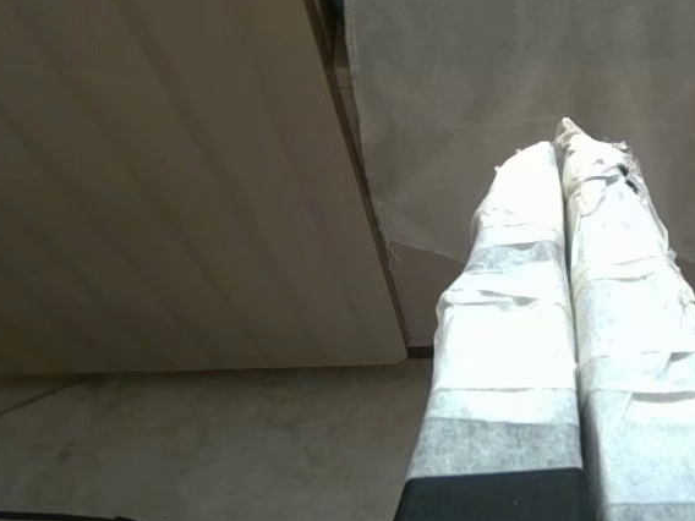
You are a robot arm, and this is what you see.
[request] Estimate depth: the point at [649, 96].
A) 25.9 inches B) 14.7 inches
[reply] B
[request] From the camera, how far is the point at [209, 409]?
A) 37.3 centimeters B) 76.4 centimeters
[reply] B
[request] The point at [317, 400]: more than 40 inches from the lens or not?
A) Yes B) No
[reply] B
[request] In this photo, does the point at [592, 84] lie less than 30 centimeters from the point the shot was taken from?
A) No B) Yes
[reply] A
